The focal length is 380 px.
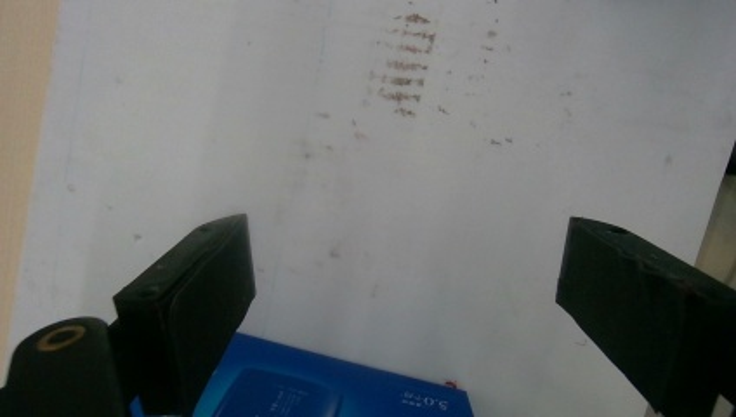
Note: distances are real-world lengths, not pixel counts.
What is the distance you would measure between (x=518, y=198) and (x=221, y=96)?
0.228 metres

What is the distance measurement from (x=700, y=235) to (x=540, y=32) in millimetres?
181

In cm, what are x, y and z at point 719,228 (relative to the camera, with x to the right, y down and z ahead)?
(24.6, 1.4, 26.0)

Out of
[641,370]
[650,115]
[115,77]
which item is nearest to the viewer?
[641,370]

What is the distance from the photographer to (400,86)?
0.267 meters

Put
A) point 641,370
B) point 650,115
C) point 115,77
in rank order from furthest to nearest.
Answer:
point 115,77, point 650,115, point 641,370

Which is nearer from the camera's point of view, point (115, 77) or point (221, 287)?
point (221, 287)

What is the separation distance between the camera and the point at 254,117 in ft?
0.902

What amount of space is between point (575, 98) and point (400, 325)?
0.205 metres

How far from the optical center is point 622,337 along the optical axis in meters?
0.072

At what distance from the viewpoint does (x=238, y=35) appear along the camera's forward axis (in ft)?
0.894

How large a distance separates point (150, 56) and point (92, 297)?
19.1 cm

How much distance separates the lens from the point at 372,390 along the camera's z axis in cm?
25.7

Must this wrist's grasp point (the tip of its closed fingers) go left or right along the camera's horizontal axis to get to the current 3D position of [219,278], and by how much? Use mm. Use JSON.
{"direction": "left", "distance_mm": 41}

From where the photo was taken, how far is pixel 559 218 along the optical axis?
0.267 metres

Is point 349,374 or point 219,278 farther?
point 349,374

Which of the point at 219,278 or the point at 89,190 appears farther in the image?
the point at 89,190

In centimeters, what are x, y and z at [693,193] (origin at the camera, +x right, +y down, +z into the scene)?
(22.8, -1.0, 26.0)

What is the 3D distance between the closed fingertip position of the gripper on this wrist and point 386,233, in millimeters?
163

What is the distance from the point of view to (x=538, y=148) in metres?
0.264

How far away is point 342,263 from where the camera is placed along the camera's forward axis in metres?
0.279

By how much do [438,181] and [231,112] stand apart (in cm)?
15.9

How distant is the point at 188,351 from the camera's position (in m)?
0.066

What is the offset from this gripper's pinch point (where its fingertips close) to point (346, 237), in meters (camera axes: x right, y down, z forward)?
(-0.025, 0.015, 0.165)

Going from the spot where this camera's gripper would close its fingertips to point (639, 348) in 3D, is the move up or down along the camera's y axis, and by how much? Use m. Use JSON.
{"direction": "down", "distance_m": 0.019}

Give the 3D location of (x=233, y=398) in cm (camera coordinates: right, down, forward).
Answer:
(-7.9, 11.3, 22.1)

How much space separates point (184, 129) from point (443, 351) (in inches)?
9.98
